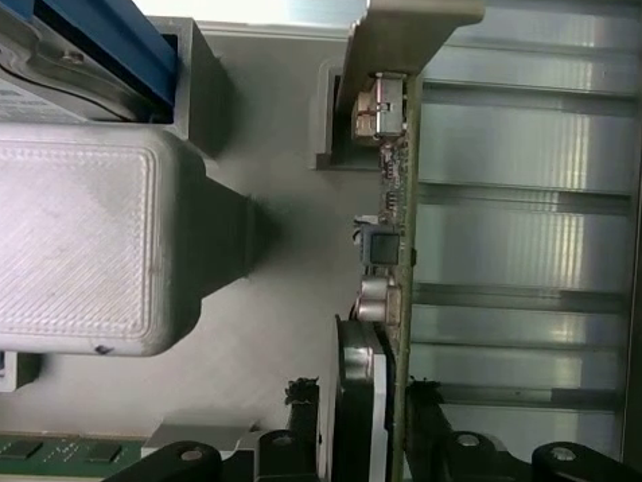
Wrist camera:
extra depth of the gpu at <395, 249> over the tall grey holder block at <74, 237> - 6.5 cm.
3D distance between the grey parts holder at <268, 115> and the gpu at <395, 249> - 9.9 cm.
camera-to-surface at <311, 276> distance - 20.5 cm.
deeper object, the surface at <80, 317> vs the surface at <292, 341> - The surface at <292, 341>.
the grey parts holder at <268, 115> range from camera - 20.4 cm.
